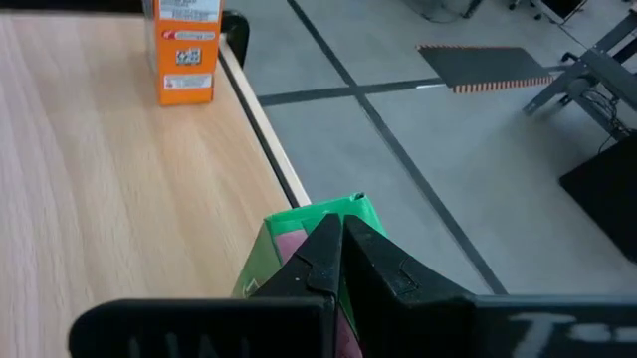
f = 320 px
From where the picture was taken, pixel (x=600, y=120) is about 6 ft away.
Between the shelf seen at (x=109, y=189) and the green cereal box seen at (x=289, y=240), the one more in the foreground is the green cereal box.
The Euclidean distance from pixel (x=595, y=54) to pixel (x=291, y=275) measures 9 ft.
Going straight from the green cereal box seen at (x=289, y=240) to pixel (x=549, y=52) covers 13 ft.
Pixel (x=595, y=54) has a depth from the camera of 6 ft.
